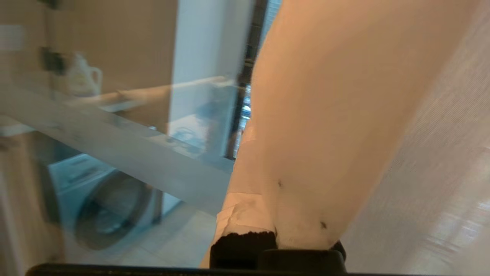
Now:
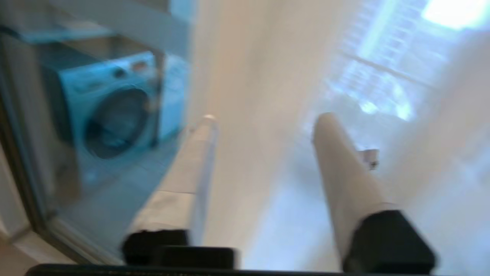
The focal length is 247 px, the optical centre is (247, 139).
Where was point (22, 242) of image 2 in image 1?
out of view
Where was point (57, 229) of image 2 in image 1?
out of view
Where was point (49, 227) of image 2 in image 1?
out of view
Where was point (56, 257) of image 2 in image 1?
out of view
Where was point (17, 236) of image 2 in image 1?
out of view
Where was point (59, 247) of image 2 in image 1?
out of view
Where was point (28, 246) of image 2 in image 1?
out of view
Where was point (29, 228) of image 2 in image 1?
out of view
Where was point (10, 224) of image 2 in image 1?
out of view
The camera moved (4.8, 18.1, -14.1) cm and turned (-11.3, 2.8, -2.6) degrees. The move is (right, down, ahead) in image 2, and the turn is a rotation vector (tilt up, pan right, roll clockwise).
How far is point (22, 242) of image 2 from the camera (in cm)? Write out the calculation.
In image 1: out of view, so can't triangulate
Depth ≈ 116.3 cm
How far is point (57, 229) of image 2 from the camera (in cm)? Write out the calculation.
In image 1: out of view, so can't triangulate
Depth ≈ 116.7 cm
